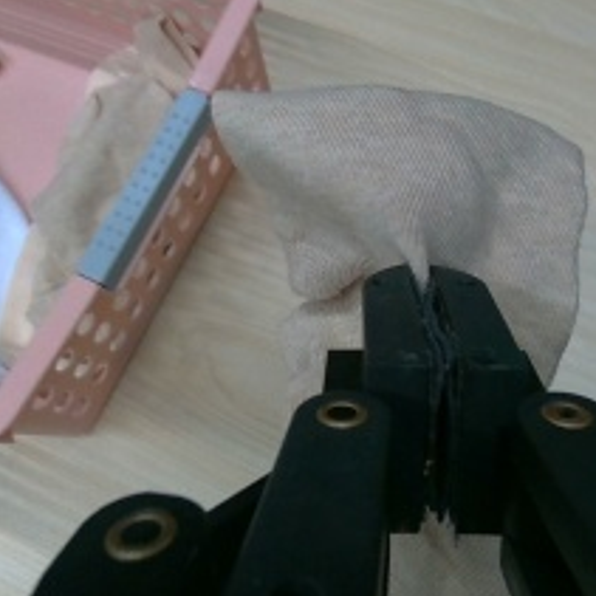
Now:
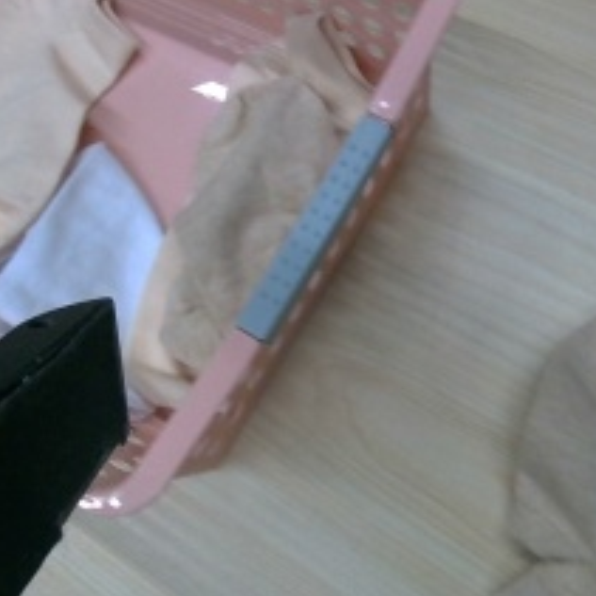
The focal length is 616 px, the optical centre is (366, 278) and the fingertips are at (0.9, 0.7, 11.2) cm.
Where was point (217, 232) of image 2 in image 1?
[71, 209]
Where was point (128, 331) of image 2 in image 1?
out of view
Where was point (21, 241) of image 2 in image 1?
out of view
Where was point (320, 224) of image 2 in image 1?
[148, 181]
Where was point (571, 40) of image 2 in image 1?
[393, 33]
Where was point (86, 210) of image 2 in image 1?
out of view
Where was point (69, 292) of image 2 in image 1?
out of view
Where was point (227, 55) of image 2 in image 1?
[85, 62]
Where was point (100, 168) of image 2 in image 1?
out of view
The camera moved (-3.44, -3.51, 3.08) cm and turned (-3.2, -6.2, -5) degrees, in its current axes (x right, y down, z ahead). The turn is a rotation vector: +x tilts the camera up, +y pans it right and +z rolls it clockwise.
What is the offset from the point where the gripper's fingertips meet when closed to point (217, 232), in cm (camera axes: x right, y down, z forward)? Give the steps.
In image 1: (71, 209)
Lens distortion: small
Corrected for the turn = (71, 209) rotated by (3.2, 6.2, 5) degrees = (155, 156)
Disparity in y = 156 - 232 = -76 px
Pixels from centre = 156 - 278 = -122 px
Depth = (focal length * move down - pixels from centre * move ahead) / disparity = (616 * (-3.51) - (-122) * 3.08) / (-76) = (-2162.16 - (-375.76)) / (-76) = -1786.4 / (-76) = 23.5 cm
Right of the camera = (x - centre x) * depth / focal length = (217 - 366) * 23.5 / 616 = -5.7 cm
Down from the camera = (y - centre y) * depth / focal length = (232 - 278) * 23.5 / 616 = -1.8 cm
Offset = (right, down, depth) - fingertips = (-5.7, -1.8, 23.5) - (0.9, 0.7, 11.2) = (-6.6, -2.5, 12.3) cm
If I closed now, would that point be between the fingertips? no
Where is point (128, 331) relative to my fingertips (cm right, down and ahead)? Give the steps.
In image 1: out of view, so can't triangulate
Estimated depth: about 26.2 cm
Right of the camera = (x - centre x) * depth / focal length = (128 - 366) * 26.2 / 616 = -10.1 cm
Down from the camera = (y - centre y) * depth / focal length = (331 - 278) * 26.2 / 616 = 2.3 cm
Offset = (right, down, depth) - fingertips = (-10.1, 2.3, 26.2) - (0.9, 0.7, 11.2) = (-11.0, 1.6, 15.0) cm
If I closed now, would that point be between the fingertips? no
